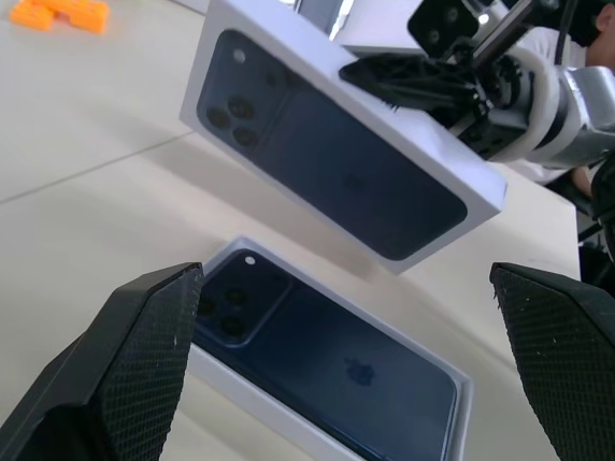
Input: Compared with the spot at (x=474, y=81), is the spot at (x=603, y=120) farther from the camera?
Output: Yep.
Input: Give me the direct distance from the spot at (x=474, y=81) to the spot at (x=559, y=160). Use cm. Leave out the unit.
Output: 9.2
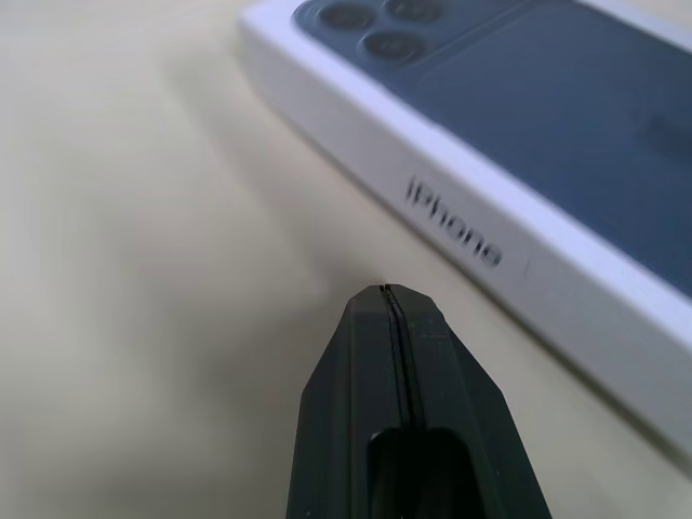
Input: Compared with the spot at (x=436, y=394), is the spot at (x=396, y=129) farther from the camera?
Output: Yep.
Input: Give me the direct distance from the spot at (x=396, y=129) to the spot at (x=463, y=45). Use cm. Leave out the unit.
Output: 3.7
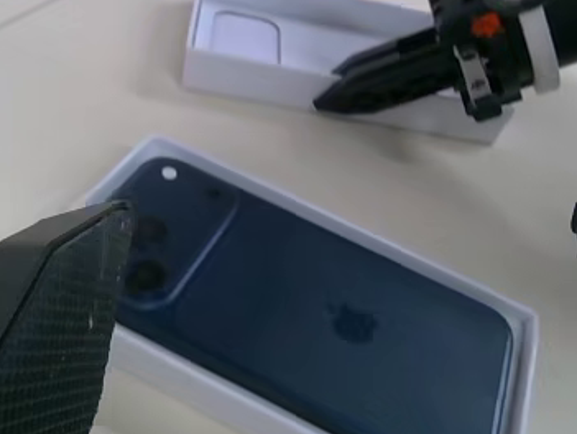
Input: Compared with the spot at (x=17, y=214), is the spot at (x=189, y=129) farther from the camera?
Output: Yep.
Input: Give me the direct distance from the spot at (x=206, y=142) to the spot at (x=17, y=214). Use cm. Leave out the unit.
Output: 8.9
